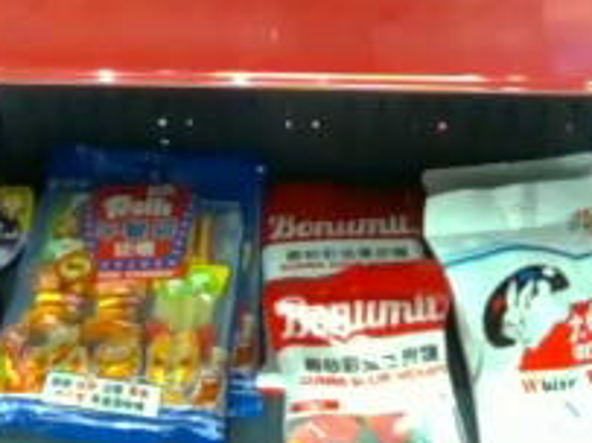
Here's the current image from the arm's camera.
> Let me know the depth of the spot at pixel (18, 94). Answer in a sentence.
Its depth is about 722 millimetres.
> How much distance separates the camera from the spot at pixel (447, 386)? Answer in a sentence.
I'd estimate 616 millimetres.
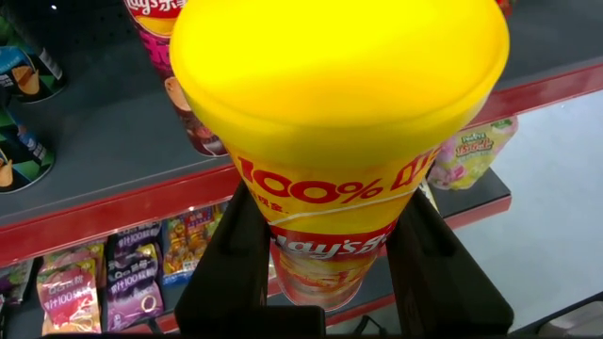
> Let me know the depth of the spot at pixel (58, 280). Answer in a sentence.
Its depth is about 639 millimetres.
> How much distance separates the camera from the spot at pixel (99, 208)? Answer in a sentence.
I'd estimate 299 millimetres.
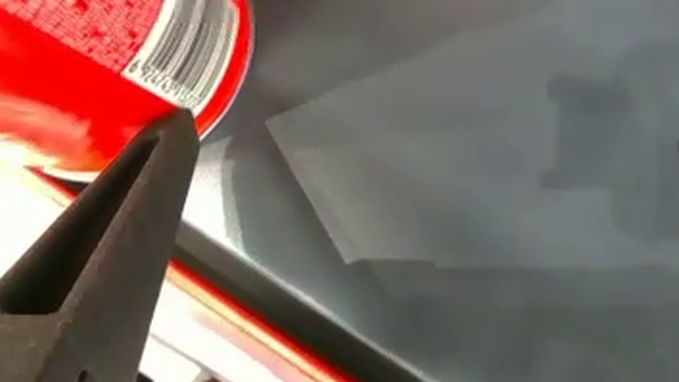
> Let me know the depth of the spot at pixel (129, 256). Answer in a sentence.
Its depth is about 97 millimetres.
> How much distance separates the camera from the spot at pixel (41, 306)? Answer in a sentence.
I'd estimate 87 millimetres.
